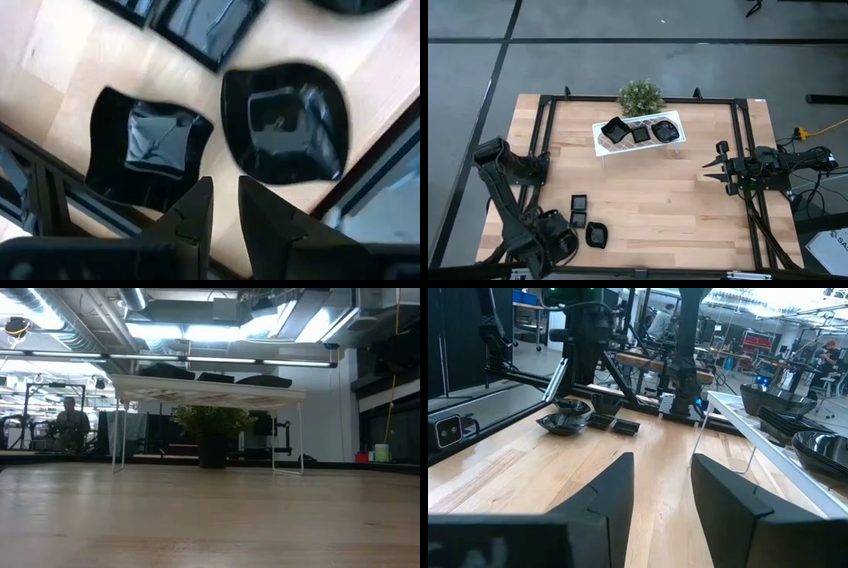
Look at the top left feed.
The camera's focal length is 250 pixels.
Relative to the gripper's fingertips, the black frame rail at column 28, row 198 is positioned 0.14m to the left, 0.05m down and 0.07m forward.
